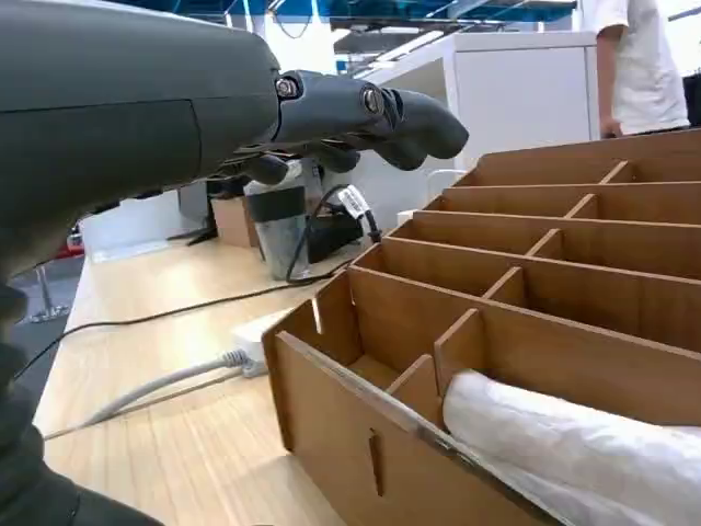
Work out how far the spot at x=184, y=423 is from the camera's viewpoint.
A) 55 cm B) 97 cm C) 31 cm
C

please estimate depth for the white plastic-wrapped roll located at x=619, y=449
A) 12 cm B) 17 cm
A

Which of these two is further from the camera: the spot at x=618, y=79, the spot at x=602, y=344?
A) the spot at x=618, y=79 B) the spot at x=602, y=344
A

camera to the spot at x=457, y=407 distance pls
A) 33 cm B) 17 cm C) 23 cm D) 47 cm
B

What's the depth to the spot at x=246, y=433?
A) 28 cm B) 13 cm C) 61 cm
A

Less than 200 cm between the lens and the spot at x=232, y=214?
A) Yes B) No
A

